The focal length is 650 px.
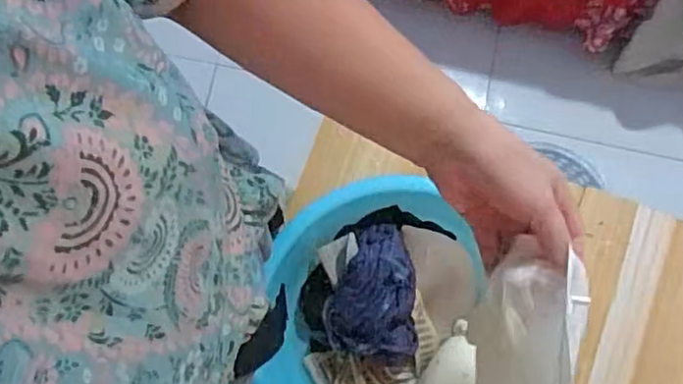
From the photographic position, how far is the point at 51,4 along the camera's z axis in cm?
26.7

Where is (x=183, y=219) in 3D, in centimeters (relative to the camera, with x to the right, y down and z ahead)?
(-8.0, 1.4, 32.9)

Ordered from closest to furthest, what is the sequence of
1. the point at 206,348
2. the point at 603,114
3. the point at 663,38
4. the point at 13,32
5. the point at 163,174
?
the point at 13,32
the point at 163,174
the point at 206,348
the point at 663,38
the point at 603,114

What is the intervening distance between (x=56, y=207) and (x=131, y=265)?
0.053 metres

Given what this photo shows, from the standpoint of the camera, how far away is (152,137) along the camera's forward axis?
30.4 centimetres

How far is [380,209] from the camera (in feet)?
2.522

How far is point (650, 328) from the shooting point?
0.814m

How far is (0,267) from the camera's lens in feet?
0.810

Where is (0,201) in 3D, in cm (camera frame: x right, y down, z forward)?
(-12.8, 0.4, 24.6)

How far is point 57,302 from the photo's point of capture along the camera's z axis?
27.7 cm

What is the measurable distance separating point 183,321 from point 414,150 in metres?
0.175

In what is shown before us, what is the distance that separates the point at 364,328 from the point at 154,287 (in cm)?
42.0

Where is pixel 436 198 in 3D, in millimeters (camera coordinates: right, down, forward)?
(109, 8, 743)

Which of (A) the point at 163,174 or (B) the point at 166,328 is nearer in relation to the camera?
(A) the point at 163,174

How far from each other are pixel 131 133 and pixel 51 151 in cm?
4.7

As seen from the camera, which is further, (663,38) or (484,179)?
(663,38)

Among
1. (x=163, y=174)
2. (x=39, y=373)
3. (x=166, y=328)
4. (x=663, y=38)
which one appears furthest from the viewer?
(x=663, y=38)

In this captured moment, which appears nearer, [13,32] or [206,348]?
[13,32]

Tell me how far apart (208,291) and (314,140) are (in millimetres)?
460

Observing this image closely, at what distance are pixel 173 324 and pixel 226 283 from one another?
0.190 ft

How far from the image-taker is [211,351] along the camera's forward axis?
1.272ft

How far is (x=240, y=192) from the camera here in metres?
0.433

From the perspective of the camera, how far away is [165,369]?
34.2 centimetres
